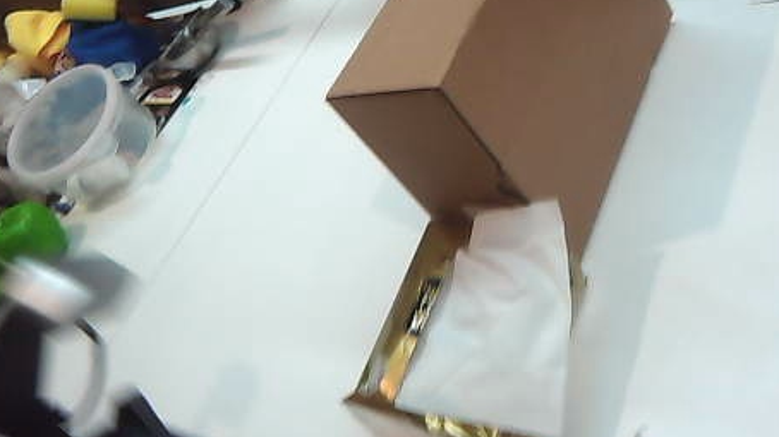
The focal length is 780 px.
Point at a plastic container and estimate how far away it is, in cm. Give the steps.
Position in the image: (83, 134)
Endpoints: (33, 186), (127, 93)
Apparent size = √((127 − 33)² + (186 − 93)²) = 132 px
Actual size ≈ 15.5 cm
Distance from the camera = focal length × actual size ÷ apparent size = 780 × 15.5 ÷ 132 = 91.6 cm
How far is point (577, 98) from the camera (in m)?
0.496
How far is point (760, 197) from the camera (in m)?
0.464
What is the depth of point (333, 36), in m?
0.908
